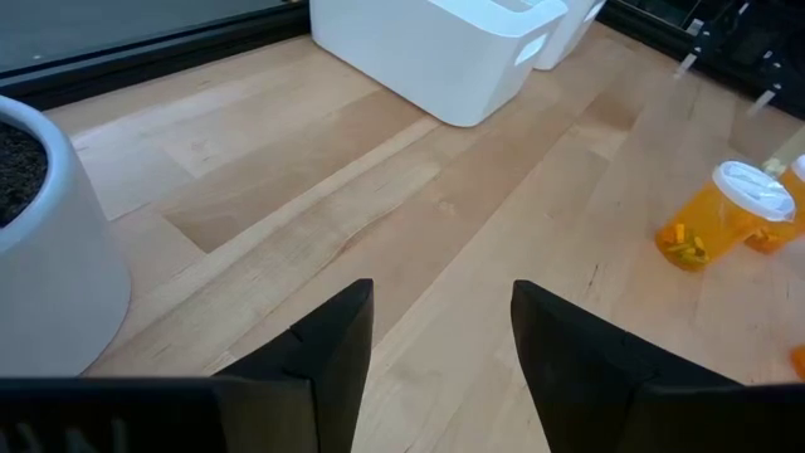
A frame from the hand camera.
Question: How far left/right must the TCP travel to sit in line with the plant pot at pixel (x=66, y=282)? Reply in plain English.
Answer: I need to move sideways to line up with the plant pot at pixel (x=66, y=282), and the move is 4.7 inches to the left.

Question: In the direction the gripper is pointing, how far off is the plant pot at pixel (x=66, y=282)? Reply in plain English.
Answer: Along the tool axis, the plant pot at pixel (x=66, y=282) sits beyond the tool tip by 0.7 inches.

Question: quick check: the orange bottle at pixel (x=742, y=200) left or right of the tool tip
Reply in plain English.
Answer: To bring the tool in line with the orange bottle at pixel (x=742, y=200), nudge it right.

